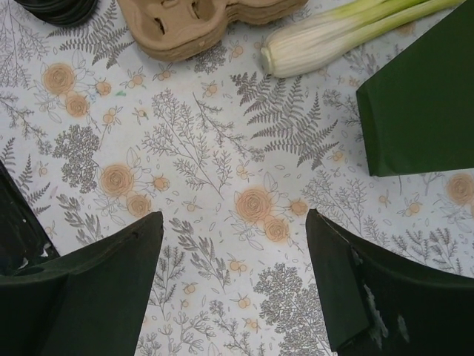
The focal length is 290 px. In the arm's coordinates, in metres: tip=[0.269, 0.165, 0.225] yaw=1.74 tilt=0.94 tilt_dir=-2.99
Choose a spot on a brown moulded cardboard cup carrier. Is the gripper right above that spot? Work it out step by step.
Brown moulded cardboard cup carrier: at (157, 31)
Spot straight below the gripper: (232, 207)
Error right in the image ≈ -0.085 m
Error up in the image ≈ 0.201 m
Image right, in the arm's axes = (cos(yaw), sin(yaw)) = (cos(1.74), sin(1.74)) = (-0.168, 0.986)
Image up, in the arm's axes = (-sin(yaw), cos(yaw)) = (-0.986, -0.168)
Move = error right × image right + error up × image up = -0.085 × (-0.168, 0.986) + 0.201 × (-0.986, -0.168) = (-0.184, -0.118) m
New position = tip + move = (0.269, 0.165) + (-0.184, -0.118) = (0.085, 0.047) m
Distance to move = √((-0.184)² + (-0.118)²) = 0.219 m
Lined up (within 0.02 m)? 0.219 ≥ 0.02, so no
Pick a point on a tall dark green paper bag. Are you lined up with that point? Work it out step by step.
Tall dark green paper bag: at (415, 103)
Spot straight below the gripper: (232, 207)
Error right in the image ≈ 0.161 m
Error up in the image ≈ 0.094 m
Image right, in the arm's axes = (cos(yaw), sin(yaw)) = (cos(1.74), sin(1.74)) = (-0.168, 0.986)
Image up, in the arm's axes = (-sin(yaw), cos(yaw)) = (-0.986, -0.168)
Move = error right × image right + error up × image up = 0.161 × (-0.168, 0.986) + 0.094 × (-0.986, -0.168) = (-0.120, 0.143) m
New position = tip + move = (0.269, 0.165) + (-0.120, 0.143) = (0.149, 0.308) m
Distance to move = √((-0.120)² + 0.143²) = 0.187 m
Lined up (within 0.02 m)? 0.187 ≥ 0.02, so no
